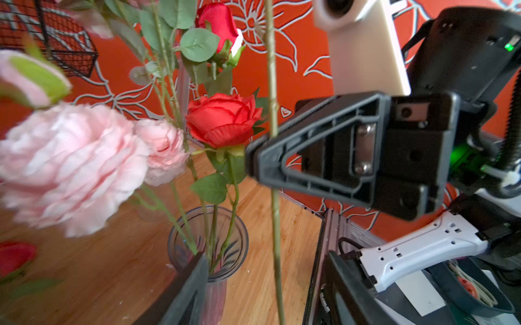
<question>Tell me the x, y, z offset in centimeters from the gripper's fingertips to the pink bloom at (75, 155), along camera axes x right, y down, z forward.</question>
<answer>[-9.7, -5.1, 0.0]</answer>
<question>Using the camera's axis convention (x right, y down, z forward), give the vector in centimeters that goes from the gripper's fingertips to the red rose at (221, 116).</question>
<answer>[-4.2, -8.7, 8.6]</answer>
